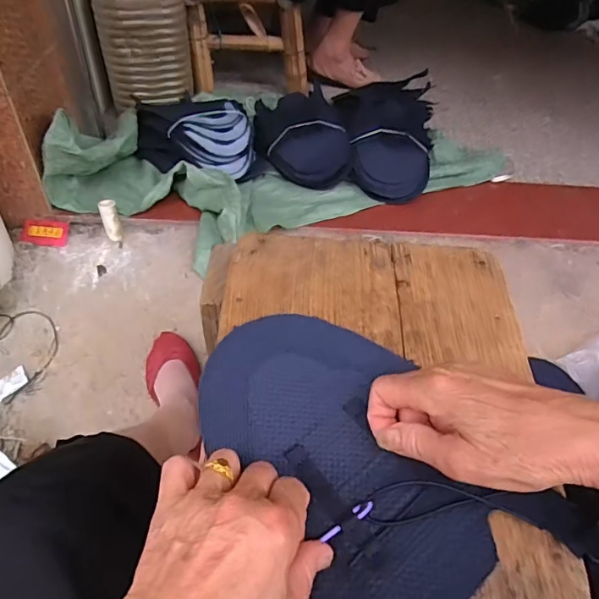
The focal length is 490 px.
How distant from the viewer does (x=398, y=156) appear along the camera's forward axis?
105.9cm

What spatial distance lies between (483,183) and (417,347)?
0.868 meters

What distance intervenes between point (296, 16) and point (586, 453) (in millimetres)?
1256

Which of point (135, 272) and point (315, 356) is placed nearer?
point (315, 356)

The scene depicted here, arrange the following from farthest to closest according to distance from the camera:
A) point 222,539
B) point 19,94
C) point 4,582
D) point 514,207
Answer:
point 514,207
point 19,94
point 4,582
point 222,539

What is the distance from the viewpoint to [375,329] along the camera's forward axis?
1.287 ft

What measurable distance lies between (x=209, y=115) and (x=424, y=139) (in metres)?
0.501

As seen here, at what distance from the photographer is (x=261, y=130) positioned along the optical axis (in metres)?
1.152

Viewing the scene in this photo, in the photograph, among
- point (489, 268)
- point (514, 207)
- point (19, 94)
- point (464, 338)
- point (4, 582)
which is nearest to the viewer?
point (4, 582)

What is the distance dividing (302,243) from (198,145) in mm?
654

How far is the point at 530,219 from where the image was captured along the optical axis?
109.8 centimetres

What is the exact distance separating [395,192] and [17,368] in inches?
31.99

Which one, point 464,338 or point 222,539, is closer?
point 222,539

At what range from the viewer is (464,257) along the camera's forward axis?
441 millimetres

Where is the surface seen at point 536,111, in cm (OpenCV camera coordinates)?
(71.3, -56.5, 146.8)

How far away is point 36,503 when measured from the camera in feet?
1.082

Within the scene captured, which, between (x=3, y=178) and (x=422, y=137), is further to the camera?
(x=422, y=137)

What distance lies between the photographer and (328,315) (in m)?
0.398

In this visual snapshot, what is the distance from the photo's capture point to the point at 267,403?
346 millimetres

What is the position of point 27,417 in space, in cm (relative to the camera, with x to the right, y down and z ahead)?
(-44.7, 19.4, 80.3)

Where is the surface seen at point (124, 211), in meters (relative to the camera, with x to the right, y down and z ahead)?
(-0.349, -0.175, 0.976)

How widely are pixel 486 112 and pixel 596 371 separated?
0.889 m

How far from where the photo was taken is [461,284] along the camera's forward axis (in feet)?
1.388
